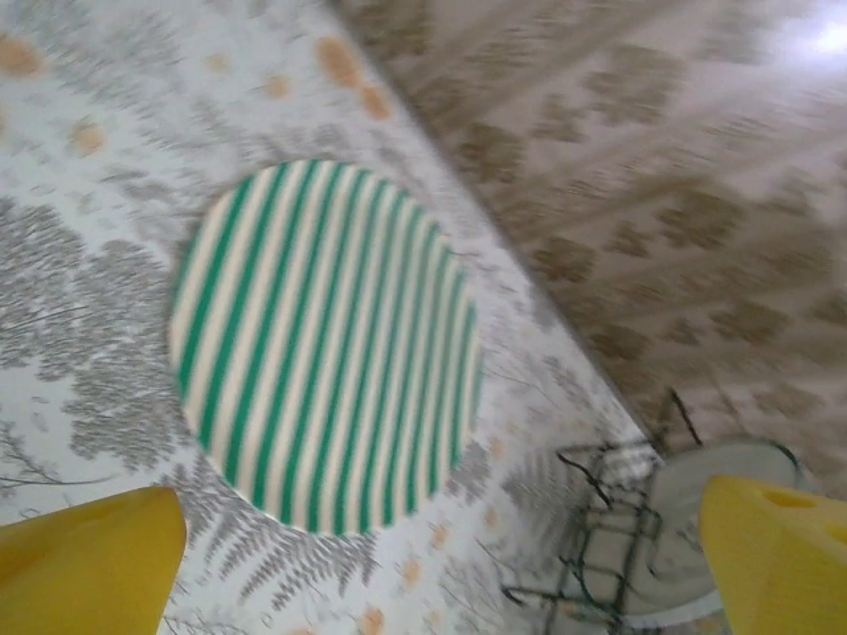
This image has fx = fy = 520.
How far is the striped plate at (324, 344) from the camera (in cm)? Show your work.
Actual size ≈ 24.9 cm
Opposite edges: (286, 163), (366, 532)
Size in the image = √((366 - 286)² + (532 - 163)²) = 378 px
Depth = focal length · actual size / size in the image = 520 · 24.9 / 378 = 34.3 cm
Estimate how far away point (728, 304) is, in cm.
51.6
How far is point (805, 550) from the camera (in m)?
0.07
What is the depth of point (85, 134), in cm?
26.0
